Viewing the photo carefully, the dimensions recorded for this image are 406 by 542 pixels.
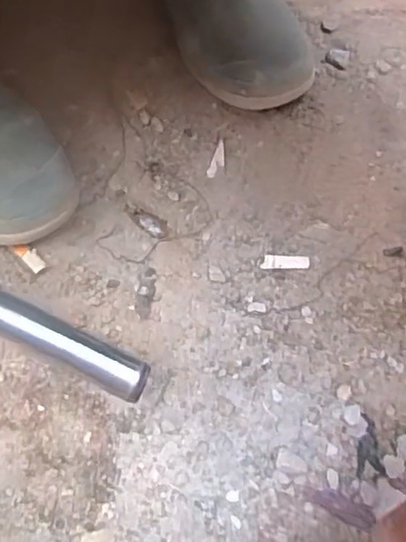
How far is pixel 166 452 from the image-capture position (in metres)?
0.400

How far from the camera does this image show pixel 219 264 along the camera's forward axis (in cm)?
45.0

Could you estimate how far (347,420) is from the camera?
0.425 metres

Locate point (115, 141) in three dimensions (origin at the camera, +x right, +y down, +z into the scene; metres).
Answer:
(-0.075, -0.110, 0.477)

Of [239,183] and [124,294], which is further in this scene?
[239,183]

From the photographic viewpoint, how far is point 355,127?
0.506 metres

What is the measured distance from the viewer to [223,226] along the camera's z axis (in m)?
0.464

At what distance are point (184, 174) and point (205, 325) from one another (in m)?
0.126

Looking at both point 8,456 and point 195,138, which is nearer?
point 8,456

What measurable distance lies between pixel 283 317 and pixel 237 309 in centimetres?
3.3

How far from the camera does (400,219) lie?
48.3 cm

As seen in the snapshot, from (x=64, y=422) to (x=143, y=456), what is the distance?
0.179 feet

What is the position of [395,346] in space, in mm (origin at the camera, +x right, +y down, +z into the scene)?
(128, 47, 447)

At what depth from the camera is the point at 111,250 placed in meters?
0.444

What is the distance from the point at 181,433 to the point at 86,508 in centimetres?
7.5

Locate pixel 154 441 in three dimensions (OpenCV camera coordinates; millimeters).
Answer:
(-35, 106, 400)

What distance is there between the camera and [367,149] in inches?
19.68

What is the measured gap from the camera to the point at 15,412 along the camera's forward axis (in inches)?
15.40

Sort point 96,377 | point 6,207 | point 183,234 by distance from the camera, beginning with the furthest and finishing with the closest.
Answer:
point 183,234, point 6,207, point 96,377

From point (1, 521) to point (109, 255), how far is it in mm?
186

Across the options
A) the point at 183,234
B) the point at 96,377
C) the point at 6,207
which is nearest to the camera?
the point at 96,377

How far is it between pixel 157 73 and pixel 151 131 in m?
0.064

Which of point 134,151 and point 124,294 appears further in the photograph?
point 134,151
